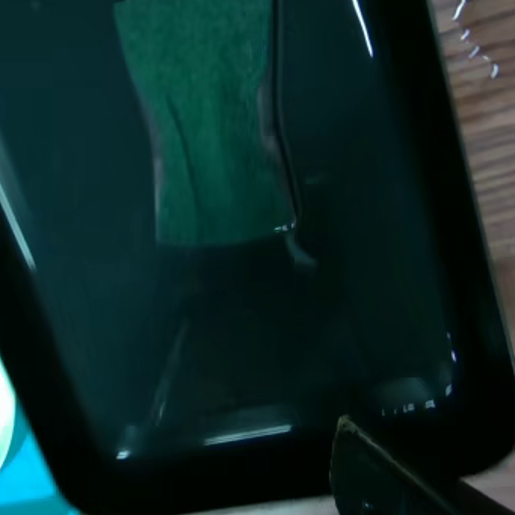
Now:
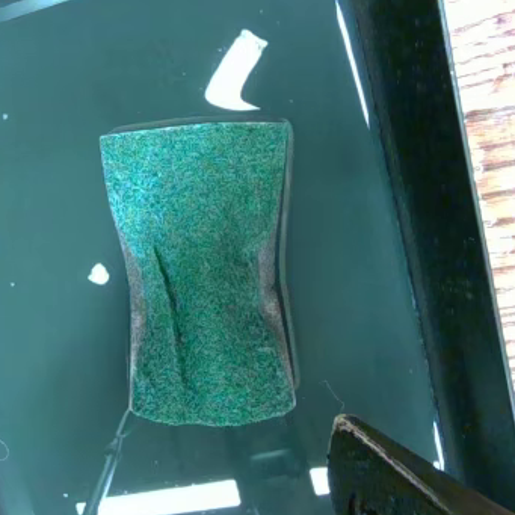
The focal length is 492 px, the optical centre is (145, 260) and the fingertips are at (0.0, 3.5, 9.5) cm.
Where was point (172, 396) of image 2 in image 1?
[190, 222]
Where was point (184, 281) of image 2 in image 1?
[192, 122]
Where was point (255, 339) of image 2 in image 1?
[256, 165]
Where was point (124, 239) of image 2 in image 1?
[142, 93]
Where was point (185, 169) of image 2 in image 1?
[185, 22]
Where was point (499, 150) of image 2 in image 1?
out of view
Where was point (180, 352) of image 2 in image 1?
[194, 184]
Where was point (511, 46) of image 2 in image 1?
out of view
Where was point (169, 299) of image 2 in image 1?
[181, 140]
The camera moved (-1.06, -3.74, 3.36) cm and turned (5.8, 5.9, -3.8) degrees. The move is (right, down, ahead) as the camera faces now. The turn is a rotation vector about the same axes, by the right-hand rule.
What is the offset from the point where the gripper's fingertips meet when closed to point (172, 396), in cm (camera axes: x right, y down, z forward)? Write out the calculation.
Match in image 1: (190, 222)
Lens distortion: small
Without the rotation = (190, 222) rotated by (-5.8, -5.9, 3.8) degrees = (140, 273)
Disparity in y = 273 - 396 = -123 px
Pixels from centre = 273 - 260 = 13 px
Depth = (focal length * move down - pixels from centre * move ahead) / disparity = (492 * (-3.74) - 13 * 3.36) / (-123) = (-1840.08 - 43.68) / (-123) = -1883.76 / (-123) = 15.3 cm
Right of the camera = (x - centre x) * depth / focal length = (172 - 145) * 15.3 / 492 = 0.8 cm
Down from the camera = (y - centre y) * depth / focal length = (396 - 260) * 15.3 / 492 = 4.2 cm
From the fingertips = (right, down, depth) - fingertips = (0.8, 4.2, 15.3) - (0.0, 3.5, 9.5) = (0.8, 0.7, 5.8) cm
If I closed now, would that point be between the fingertips? no
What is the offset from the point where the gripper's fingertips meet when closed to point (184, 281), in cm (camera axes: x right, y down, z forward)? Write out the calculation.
Match in image 1: (192, 122)
Lens distortion: small
Without the rotation = (192, 122) rotated by (-5.8, -5.9, 3.8) degrees = (148, 177)
Disparity in y = 177 - 281 = -104 px
Pixels from centre = 177 - 260 = -83 px
Depth = (focal length * move down - pixels from centre * move ahead) / disparity = (492 * (-3.74) - (-83) * 3.36) / (-104) = (-1840.08 - (-278.88)) / (-104) = -1561.2 / (-104) = 15.0 cm
Right of the camera = (x - centre x) * depth / focal length = (184 - 145) * 15.0 / 492 = 1.2 cm
Down from the camera = (y - centre y) * depth / focal length = (281 - 260) * 15.0 / 492 = 0.6 cm
From the fingertips = (right, down, depth) - fingertips = (1.2, 0.6, 15.0) - (0.0, 3.5, 9.5) = (1.2, -2.9, 5.5) cm
If I closed now, would that point be between the fingertips? no
